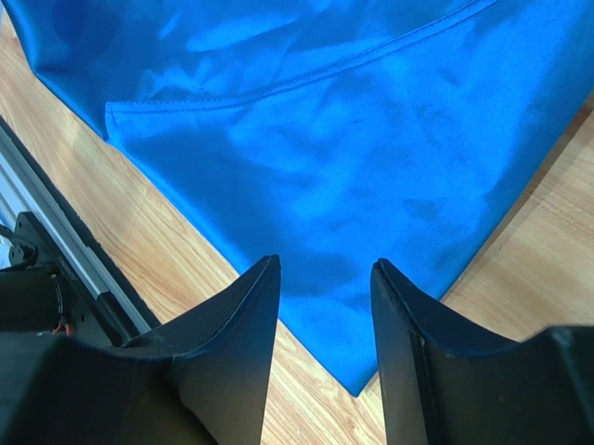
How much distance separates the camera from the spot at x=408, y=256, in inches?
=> 7.6 inches
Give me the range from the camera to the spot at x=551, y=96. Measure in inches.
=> 5.5 inches
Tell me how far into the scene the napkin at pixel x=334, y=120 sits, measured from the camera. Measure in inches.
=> 8.4 inches
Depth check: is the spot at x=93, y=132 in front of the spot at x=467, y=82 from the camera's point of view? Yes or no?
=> no
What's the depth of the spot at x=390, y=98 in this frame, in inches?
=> 7.6 inches
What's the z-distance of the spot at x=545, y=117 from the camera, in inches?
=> 5.7 inches
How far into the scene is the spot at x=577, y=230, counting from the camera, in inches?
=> 6.0 inches
